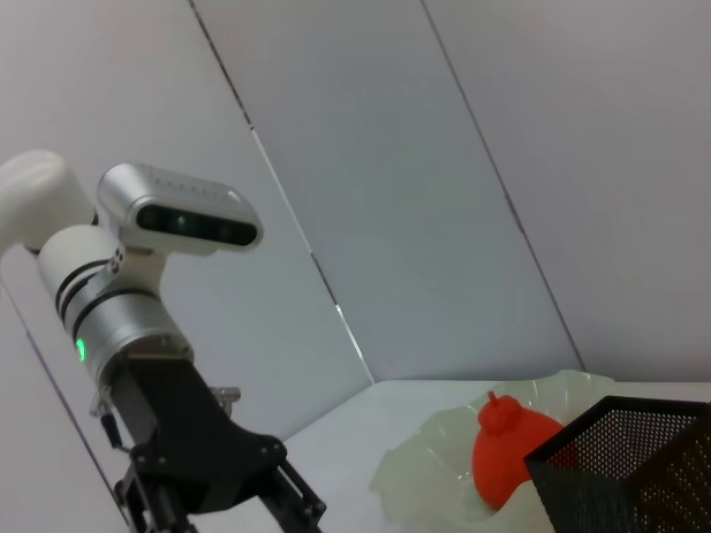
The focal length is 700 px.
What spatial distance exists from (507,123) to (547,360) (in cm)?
27.9

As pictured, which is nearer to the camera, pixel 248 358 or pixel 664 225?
pixel 664 225

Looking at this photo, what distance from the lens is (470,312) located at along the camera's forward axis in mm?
863

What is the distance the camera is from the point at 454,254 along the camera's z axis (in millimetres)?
842

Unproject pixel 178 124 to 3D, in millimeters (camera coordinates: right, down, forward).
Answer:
(-249, -199, 986)

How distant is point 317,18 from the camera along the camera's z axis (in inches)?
33.38

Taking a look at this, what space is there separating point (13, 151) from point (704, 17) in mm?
775

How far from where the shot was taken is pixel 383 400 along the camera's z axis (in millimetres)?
980

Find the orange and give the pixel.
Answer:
(508,452)

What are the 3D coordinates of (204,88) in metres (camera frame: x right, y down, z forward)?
(-0.217, -0.257, 1.011)

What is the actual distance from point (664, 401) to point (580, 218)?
1.100ft

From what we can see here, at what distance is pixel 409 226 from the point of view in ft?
2.89

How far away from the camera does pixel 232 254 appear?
1.00 m

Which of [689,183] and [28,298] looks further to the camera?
[28,298]

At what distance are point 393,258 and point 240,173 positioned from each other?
0.27 metres

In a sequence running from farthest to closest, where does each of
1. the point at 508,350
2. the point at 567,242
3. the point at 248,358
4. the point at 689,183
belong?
the point at 248,358 → the point at 508,350 → the point at 567,242 → the point at 689,183

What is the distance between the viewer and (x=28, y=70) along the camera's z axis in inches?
35.36

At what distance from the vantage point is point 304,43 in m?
0.88

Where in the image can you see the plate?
(423, 477)
